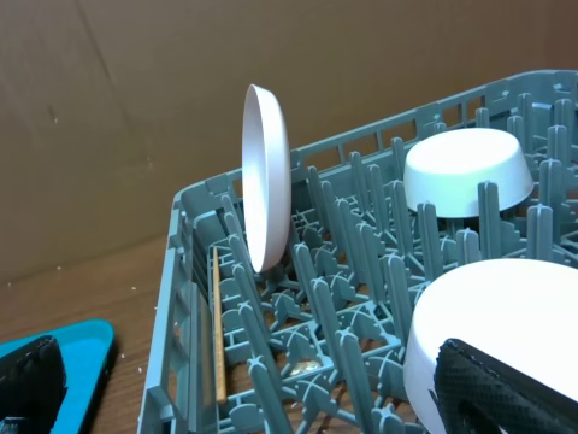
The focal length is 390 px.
Input: By how much should the gripper move forward to bring its tips level with the thin wooden stick at pixel (217, 320)? Answer in a sentence.
Output: Along the tool axis, the thin wooden stick at pixel (217, 320) sits beyond the tool tip by 223 mm.
Input: Tell me whether the thin wooden stick at pixel (217, 320) is left or right of the end effector. Answer in a sentence.
Output: Relative to my fingers, the thin wooden stick at pixel (217, 320) is on my left.
